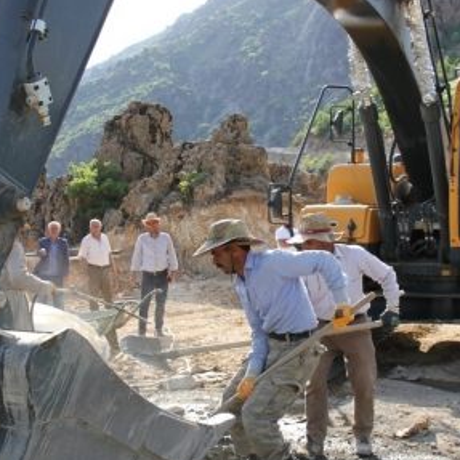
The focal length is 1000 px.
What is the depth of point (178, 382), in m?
8.500
